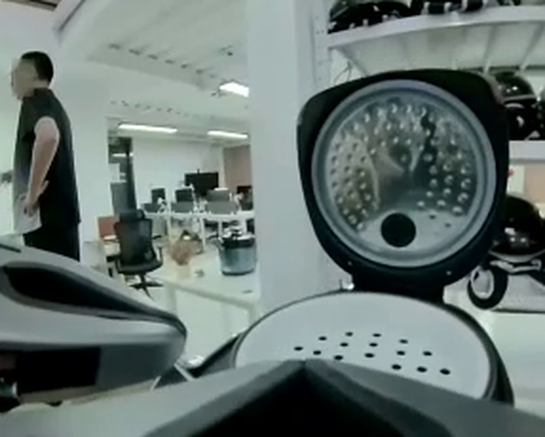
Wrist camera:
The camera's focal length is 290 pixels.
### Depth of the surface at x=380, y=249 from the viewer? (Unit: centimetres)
Approx. 35.8 centimetres

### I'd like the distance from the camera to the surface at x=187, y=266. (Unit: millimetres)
Approx. 1863 millimetres

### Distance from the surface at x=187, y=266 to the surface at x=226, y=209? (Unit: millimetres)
Approx. 3518 millimetres

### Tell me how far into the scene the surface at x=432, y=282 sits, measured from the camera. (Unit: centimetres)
Approx. 31.4 centimetres

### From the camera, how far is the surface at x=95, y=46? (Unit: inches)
Approx. 83.3 inches

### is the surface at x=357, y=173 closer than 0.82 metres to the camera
Yes

